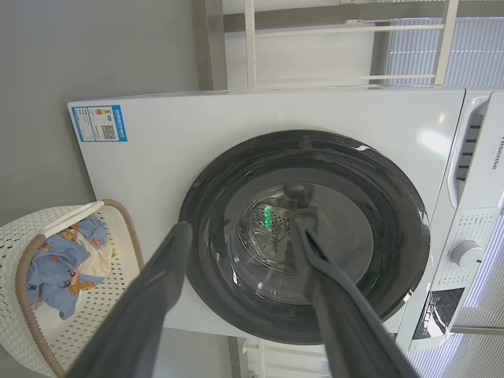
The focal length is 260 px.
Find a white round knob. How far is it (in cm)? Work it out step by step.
Position in the image: (466, 254)
Opposite edges: (455, 246), (481, 263)
Size in pixels = sqrt((481 - 455)^2 + (263 - 246)^2) = 31 px
Actual size: about 5.5 cm
Distance = focal length * actual size / size in pixels = 260 * 5.5 / 31 = 46.1 cm
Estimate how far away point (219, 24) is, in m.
0.867
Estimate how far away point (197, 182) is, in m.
0.456
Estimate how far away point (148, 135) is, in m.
0.465
